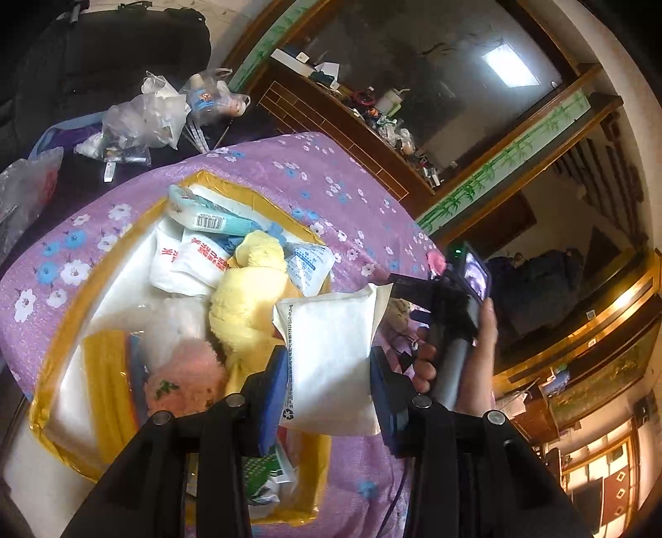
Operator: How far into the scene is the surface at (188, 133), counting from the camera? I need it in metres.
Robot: Estimated at 0.812 metres.
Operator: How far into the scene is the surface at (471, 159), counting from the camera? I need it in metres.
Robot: The depth is 1.167 metres.
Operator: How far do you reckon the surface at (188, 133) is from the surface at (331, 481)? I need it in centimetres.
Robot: I'd say 118.6 centimetres.
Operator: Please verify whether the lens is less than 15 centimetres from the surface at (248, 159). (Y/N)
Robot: N
